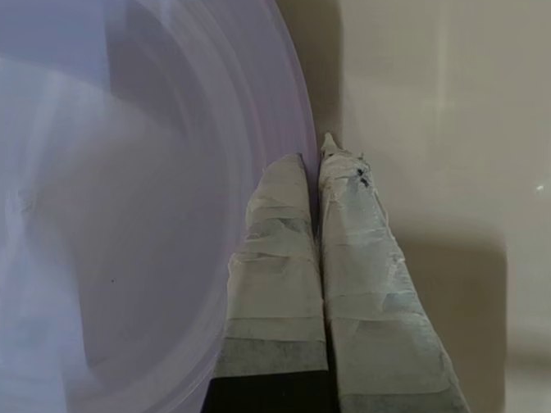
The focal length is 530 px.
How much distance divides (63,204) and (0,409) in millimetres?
75

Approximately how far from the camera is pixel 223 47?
151 mm

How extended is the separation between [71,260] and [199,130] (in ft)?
0.217

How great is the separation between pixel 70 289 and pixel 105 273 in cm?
1.5

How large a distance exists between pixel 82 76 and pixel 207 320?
0.090 meters

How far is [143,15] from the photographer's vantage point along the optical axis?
16.1 centimetres

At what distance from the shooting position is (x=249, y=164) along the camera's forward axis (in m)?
0.157

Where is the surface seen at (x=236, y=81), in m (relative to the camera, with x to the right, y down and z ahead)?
(-0.011, -0.036, 0.152)

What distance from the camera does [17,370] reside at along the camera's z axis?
18.6 centimetres

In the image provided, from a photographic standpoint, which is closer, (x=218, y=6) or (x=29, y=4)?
(x=218, y=6)

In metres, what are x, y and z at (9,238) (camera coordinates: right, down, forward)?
(-0.094, 0.011, 0.186)

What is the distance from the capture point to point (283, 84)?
5.45 inches

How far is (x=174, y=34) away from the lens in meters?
0.158

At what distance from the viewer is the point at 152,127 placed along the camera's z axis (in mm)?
171

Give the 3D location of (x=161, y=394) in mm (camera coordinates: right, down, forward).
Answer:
(-37, 61, 173)

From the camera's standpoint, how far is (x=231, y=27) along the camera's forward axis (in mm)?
147

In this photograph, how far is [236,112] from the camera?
15.5cm

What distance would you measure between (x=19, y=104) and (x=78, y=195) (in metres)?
0.037

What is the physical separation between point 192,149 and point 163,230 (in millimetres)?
29

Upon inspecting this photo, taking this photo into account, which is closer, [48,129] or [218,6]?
[218,6]

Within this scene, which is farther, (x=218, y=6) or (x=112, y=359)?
(x=112, y=359)
